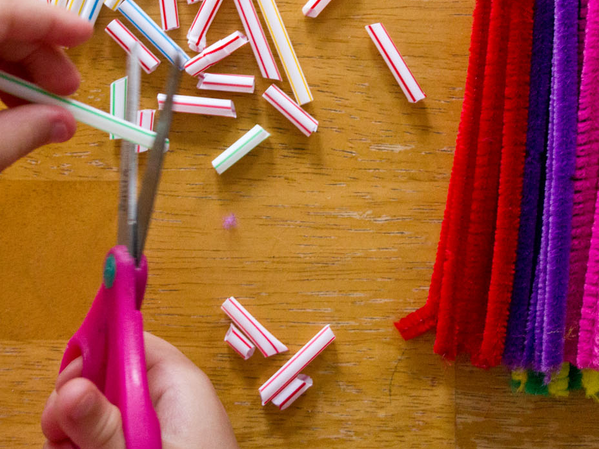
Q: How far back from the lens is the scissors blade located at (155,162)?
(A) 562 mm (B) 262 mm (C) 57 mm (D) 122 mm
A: B
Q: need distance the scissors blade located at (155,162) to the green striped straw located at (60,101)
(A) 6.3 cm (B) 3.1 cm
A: B
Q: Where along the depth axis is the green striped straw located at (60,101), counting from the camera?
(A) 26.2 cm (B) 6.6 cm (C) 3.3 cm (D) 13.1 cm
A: A
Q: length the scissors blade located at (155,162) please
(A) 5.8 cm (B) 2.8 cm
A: A
